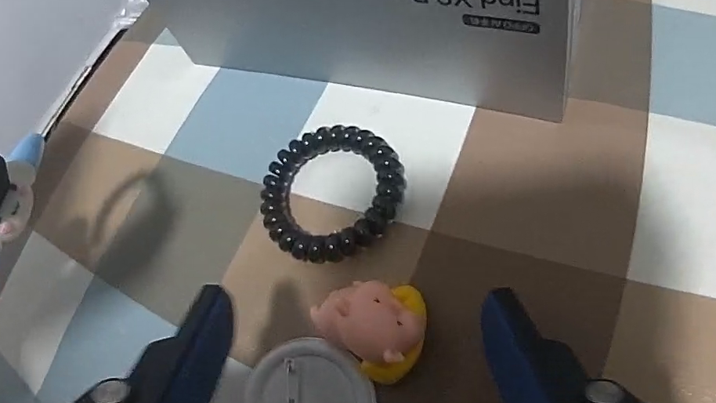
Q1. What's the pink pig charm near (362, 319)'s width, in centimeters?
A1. 1.9 cm.

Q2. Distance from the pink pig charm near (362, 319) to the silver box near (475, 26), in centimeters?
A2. 8.9 cm.

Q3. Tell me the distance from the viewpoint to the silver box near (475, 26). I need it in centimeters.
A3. 13.7 cm.

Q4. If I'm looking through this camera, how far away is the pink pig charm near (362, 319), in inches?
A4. 4.7 in.

